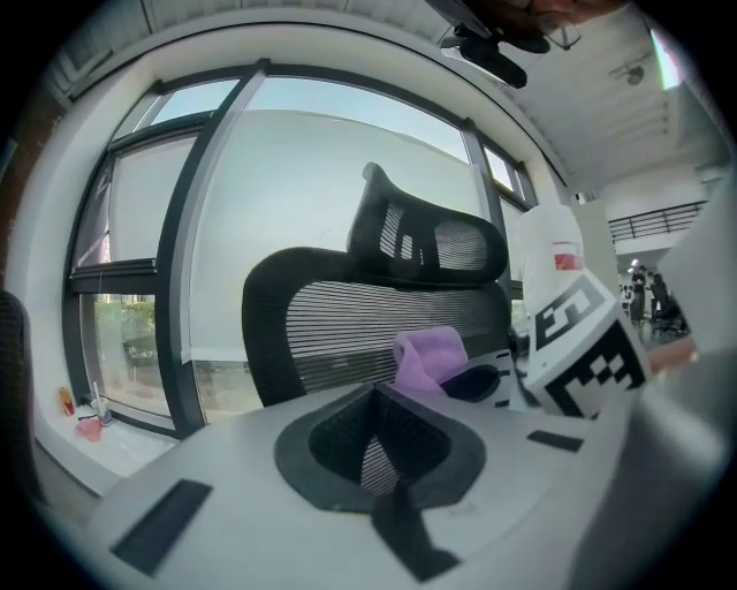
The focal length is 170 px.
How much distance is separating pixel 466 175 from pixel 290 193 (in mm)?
1188

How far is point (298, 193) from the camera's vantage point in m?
0.667

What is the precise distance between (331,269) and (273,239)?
1.932ft

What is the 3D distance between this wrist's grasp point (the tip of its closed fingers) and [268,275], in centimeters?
14.5

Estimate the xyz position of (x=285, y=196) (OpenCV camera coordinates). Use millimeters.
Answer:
(-372, -426, 648)

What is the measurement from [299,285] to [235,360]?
0.665 metres

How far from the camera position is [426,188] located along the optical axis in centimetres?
88.9

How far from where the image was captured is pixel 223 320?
0.559m

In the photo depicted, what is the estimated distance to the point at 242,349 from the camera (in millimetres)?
582

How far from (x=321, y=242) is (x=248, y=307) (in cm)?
59.9

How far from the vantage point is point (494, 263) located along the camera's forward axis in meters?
0.327

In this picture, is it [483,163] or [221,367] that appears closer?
[221,367]

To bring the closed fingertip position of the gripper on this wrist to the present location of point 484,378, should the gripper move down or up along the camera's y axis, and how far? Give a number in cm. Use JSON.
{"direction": "down", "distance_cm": 4.3}

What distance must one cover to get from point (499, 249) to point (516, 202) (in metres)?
1.520

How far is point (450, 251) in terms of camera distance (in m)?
0.321

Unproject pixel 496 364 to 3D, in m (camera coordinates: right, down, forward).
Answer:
(0.138, 0.076, 0.159)

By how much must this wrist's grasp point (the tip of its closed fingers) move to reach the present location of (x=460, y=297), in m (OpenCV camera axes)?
(0.172, -0.048, 0.220)

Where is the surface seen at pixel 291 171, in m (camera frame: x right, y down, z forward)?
(-0.362, -0.567, 0.655)

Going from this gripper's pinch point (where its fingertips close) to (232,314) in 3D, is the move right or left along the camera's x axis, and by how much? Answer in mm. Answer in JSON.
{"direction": "left", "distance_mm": 551}

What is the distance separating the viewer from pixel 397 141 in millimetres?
843

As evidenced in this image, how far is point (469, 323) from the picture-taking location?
330mm

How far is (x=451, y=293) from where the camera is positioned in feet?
1.061

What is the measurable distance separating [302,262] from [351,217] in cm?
64.4

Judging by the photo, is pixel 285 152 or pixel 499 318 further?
pixel 285 152

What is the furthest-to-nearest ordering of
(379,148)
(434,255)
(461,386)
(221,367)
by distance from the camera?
(379,148) > (221,367) > (434,255) > (461,386)

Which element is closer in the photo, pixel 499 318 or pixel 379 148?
pixel 499 318

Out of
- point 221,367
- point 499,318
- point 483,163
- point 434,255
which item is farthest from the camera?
point 483,163
